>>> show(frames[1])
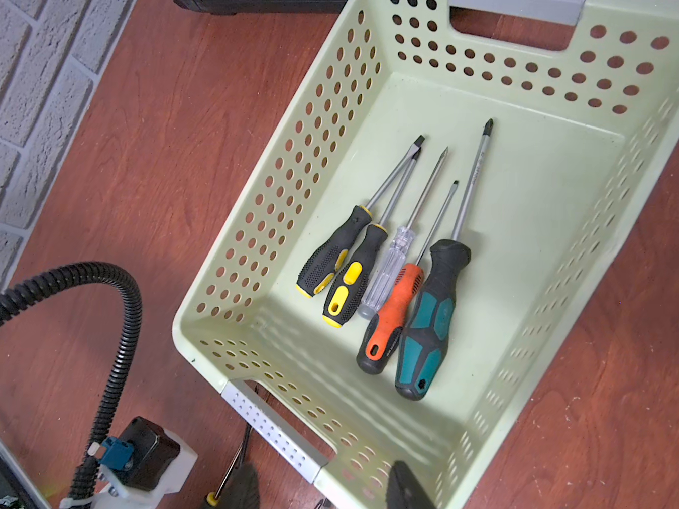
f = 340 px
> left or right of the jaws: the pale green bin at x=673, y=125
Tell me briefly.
The pale green bin at x=673, y=125? right.
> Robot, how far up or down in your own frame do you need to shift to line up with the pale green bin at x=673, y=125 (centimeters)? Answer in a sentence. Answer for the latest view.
Jog 8.2 centimeters up.
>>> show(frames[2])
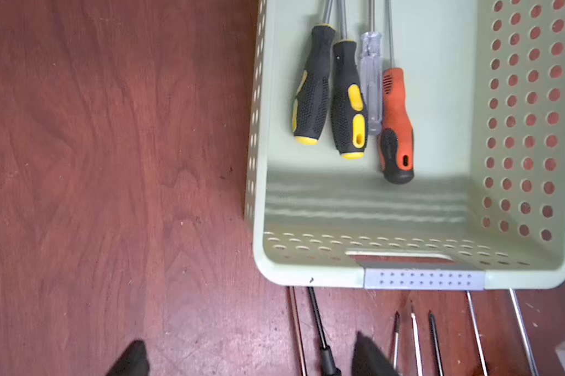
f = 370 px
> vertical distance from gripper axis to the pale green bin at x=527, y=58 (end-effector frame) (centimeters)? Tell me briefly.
1.1 centimeters up relative to the gripper axis.
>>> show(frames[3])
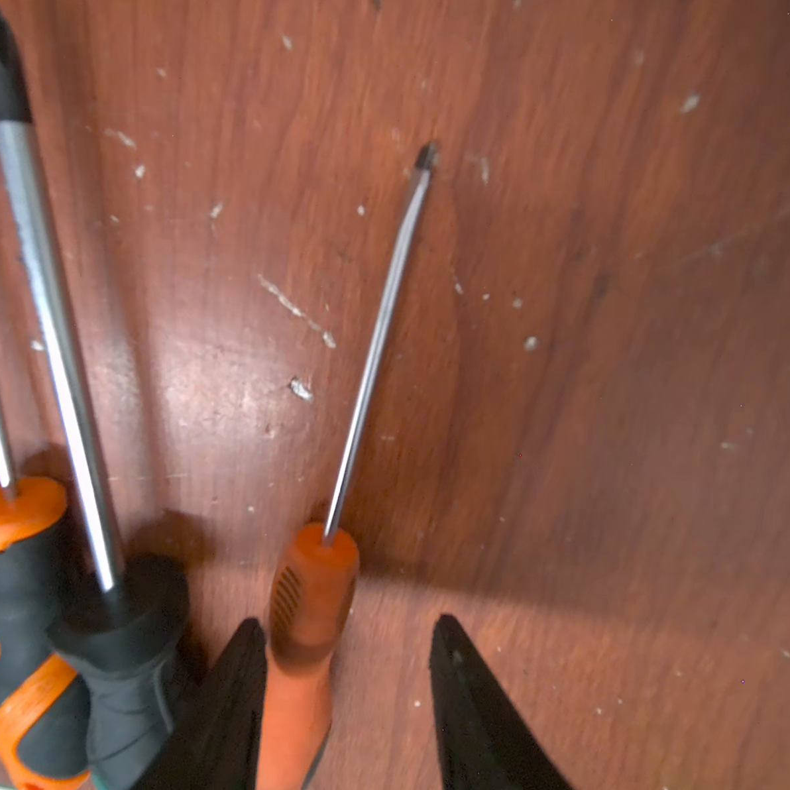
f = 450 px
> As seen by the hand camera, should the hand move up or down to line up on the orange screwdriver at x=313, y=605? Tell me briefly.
Up, as the camera sees it.
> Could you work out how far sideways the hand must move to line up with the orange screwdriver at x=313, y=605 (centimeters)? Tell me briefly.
Roughly 1.0 centimeters to the left.
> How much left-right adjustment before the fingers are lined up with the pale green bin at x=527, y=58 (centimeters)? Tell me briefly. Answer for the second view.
About 20.6 centimeters to the right, I think.
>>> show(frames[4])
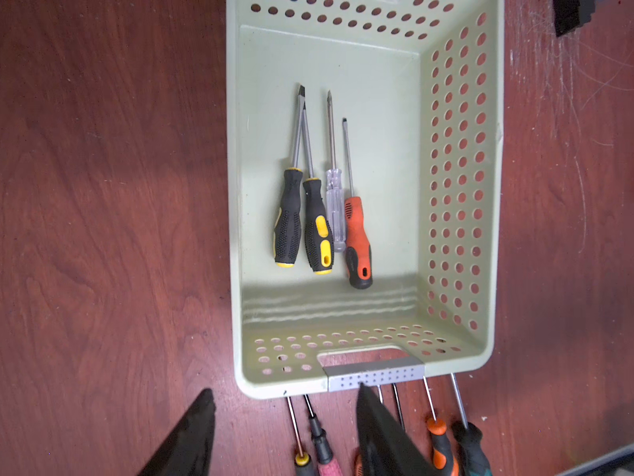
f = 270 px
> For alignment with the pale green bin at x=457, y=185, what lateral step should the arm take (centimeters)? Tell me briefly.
15.8 centimeters to the right, approximately.
